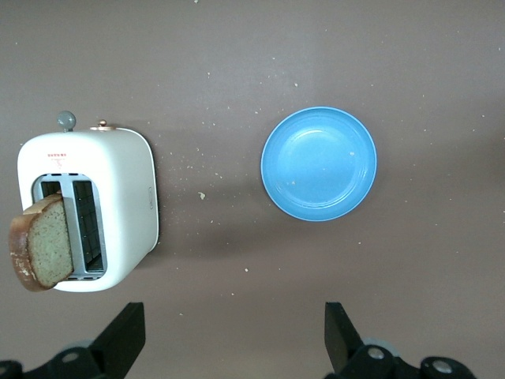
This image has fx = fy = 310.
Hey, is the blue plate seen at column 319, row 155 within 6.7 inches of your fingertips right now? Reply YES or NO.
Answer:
NO
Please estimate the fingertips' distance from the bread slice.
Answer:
12.2 inches
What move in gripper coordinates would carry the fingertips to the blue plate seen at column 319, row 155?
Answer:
4.9 inches right, 3.7 inches up, 15.1 inches forward
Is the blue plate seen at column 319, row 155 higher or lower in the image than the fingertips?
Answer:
higher
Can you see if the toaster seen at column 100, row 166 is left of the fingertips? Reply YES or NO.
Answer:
YES
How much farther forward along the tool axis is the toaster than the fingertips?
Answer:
9.1 inches
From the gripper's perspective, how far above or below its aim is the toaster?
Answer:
3.0 inches up
